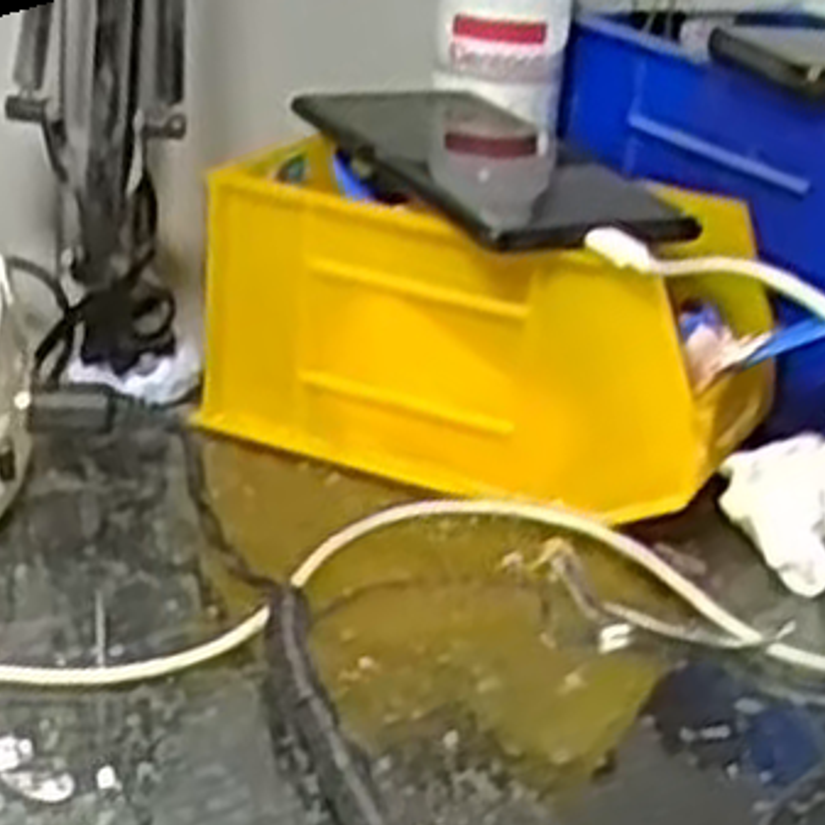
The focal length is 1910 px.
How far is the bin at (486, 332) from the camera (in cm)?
62.6
